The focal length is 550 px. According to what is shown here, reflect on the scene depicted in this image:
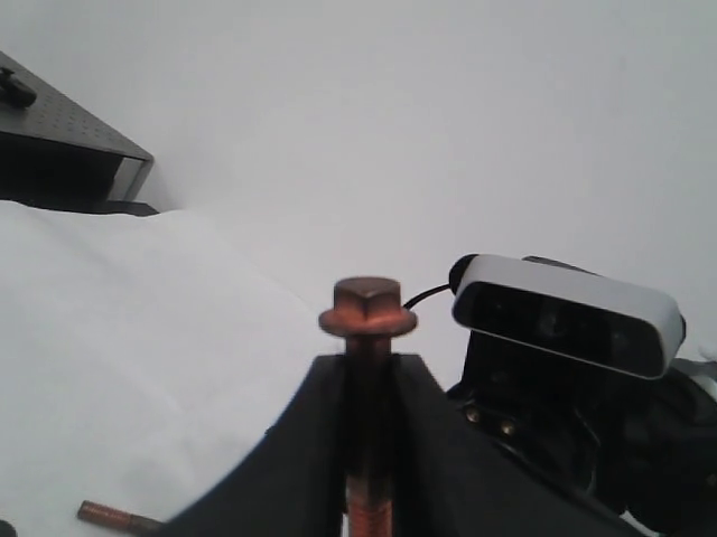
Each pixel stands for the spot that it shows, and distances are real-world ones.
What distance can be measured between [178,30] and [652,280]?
733 mm

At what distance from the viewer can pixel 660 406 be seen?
0.793 feet

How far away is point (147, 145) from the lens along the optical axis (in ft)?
2.82

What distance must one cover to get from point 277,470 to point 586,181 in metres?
0.68

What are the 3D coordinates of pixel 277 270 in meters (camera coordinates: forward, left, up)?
(0.800, 0.119, -0.037)

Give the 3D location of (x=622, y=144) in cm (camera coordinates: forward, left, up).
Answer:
(66.4, -31.3, 11.9)

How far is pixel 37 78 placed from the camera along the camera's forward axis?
2.924 ft

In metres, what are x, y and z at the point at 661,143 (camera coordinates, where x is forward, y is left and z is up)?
(0.652, -0.353, 0.118)

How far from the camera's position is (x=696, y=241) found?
0.64 m

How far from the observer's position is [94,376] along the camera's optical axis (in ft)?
1.32

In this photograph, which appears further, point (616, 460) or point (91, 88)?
point (91, 88)

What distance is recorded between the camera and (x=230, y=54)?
806 mm

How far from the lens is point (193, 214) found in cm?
83.3

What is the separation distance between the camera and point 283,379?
0.55m

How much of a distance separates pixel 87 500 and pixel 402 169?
0.54m

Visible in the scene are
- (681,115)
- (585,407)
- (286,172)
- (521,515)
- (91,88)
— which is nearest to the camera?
(521,515)

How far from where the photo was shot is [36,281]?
0.47m

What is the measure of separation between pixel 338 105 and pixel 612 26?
13.74 inches

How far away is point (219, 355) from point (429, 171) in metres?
0.36

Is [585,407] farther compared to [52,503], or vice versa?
[52,503]

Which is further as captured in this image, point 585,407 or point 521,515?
point 585,407

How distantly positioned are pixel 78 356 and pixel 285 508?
0.40 meters

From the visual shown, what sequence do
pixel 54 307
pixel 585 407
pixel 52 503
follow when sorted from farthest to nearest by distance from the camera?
pixel 54 307 → pixel 52 503 → pixel 585 407
